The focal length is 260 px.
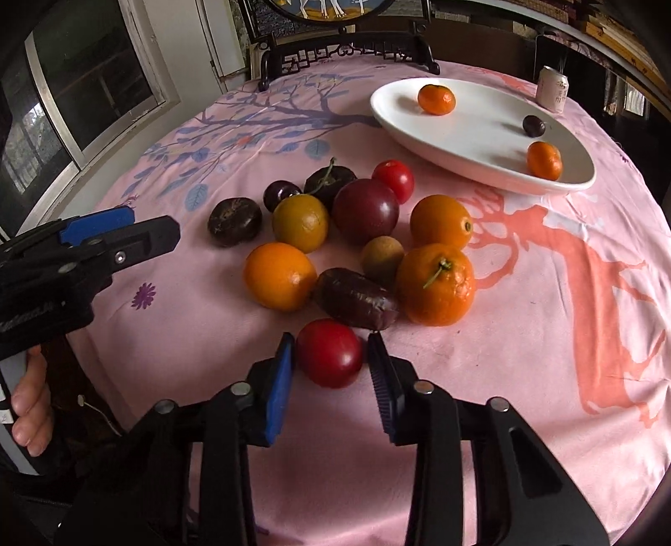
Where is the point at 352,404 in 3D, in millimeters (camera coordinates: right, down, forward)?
(8, 61, 109)

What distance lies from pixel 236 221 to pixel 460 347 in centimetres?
15.7

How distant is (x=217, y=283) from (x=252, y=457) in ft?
0.361

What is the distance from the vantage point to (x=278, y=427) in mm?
75

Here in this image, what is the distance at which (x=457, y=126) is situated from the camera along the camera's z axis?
230 millimetres

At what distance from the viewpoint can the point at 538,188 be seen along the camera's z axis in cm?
13.5

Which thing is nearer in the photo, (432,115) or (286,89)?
(432,115)

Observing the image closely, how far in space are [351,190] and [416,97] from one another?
0.763 feet

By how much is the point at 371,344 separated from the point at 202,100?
1545 millimetres

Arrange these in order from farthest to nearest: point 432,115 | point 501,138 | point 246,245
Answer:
point 432,115 → point 501,138 → point 246,245

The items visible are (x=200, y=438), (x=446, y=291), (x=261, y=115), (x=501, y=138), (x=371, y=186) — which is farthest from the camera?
(x=261, y=115)

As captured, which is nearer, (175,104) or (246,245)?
(246,245)

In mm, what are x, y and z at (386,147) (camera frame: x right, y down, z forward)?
(49, -120, 223)

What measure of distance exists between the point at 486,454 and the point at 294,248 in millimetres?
126

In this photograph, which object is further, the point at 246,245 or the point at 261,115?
the point at 261,115

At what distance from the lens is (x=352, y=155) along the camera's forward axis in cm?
22.2

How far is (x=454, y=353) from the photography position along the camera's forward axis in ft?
0.382

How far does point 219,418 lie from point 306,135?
0.277 meters

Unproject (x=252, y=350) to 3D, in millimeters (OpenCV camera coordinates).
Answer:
(-45, 42, 130)

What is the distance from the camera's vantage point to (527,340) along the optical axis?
0.111 m

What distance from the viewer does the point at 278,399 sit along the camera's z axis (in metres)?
0.080

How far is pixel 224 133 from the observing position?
1.039ft

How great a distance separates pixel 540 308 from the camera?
0.119 metres
